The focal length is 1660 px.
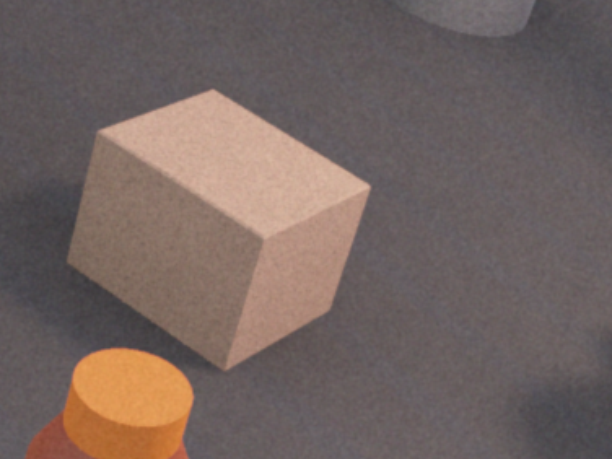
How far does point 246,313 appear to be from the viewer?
569 millimetres

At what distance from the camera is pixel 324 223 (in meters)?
0.583

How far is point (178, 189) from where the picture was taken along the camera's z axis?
1.857ft

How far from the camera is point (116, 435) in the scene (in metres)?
0.403

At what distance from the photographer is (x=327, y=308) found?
0.626 m

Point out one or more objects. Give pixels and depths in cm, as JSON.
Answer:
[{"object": "box", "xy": [215, 225], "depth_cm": 56.1}]

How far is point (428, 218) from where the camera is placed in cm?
70.8
